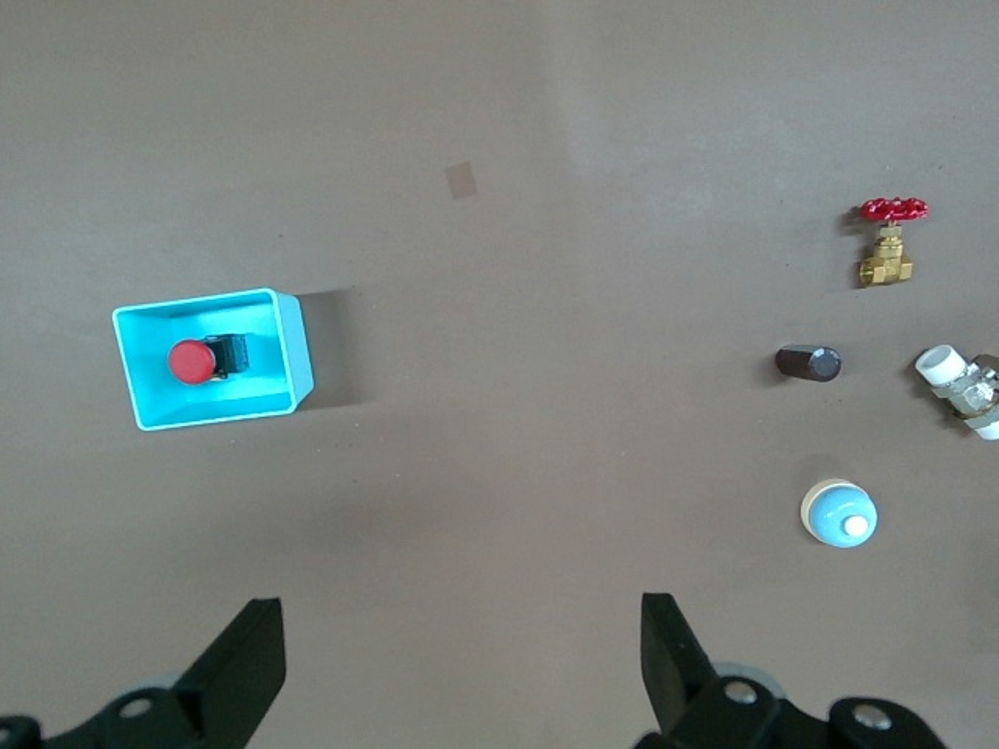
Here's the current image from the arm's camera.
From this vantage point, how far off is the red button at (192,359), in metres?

0.509

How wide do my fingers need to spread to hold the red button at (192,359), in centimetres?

3.8

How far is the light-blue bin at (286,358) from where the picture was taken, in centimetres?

51.9

